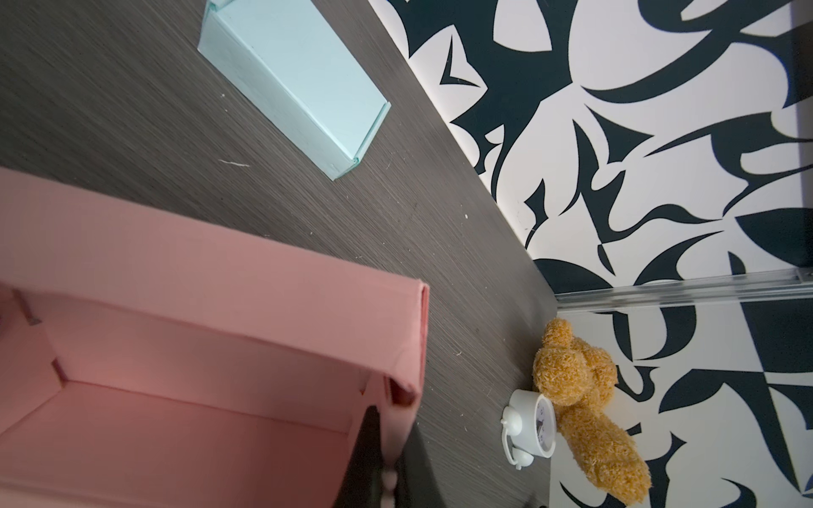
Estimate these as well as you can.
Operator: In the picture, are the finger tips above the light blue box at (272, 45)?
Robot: No.
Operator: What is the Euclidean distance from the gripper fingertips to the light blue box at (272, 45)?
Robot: About 27.6 cm from the light blue box.
